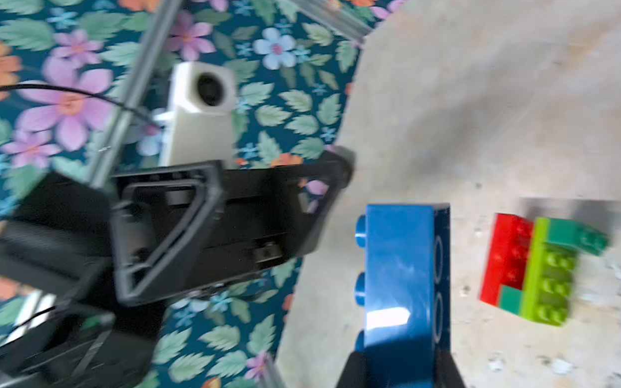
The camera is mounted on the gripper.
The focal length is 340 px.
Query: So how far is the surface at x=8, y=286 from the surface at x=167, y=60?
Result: 444 millimetres.
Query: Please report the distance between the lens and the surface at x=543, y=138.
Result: 239 millimetres.
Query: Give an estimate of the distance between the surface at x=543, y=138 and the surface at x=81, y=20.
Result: 798 millimetres.
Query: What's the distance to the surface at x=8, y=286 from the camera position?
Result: 686 millimetres.
